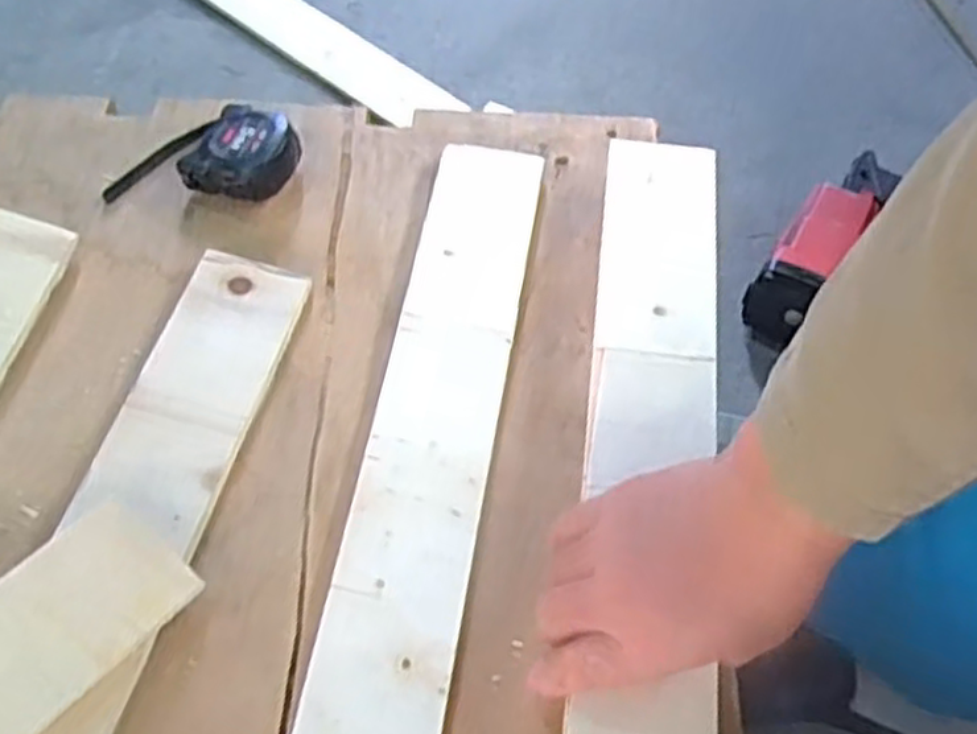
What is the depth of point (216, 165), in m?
0.620
